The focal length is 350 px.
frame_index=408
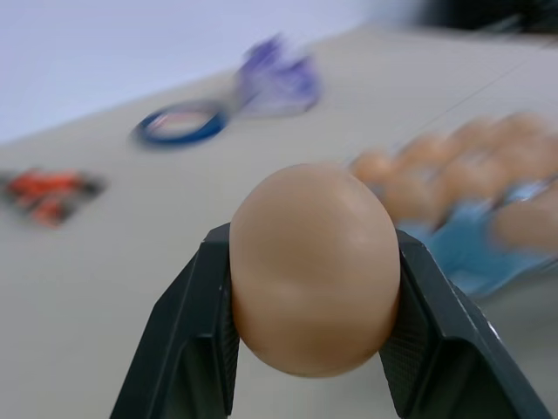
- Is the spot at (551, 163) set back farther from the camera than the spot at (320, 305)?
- yes
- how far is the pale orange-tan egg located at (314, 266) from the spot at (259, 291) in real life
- approx. 0.012 m
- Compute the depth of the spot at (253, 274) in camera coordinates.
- approx. 0.069 m
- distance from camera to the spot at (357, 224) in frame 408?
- approx. 0.069 m
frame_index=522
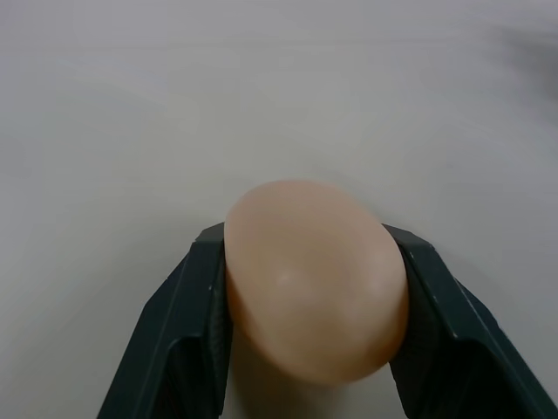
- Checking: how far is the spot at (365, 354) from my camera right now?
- approx. 0.063 m
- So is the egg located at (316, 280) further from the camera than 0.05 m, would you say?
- yes
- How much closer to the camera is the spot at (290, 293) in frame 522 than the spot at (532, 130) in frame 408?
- 0.199 m
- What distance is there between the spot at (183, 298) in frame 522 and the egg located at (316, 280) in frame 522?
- approx. 0.024 m
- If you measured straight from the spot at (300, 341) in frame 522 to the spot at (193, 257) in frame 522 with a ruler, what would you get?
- approx. 0.027 m
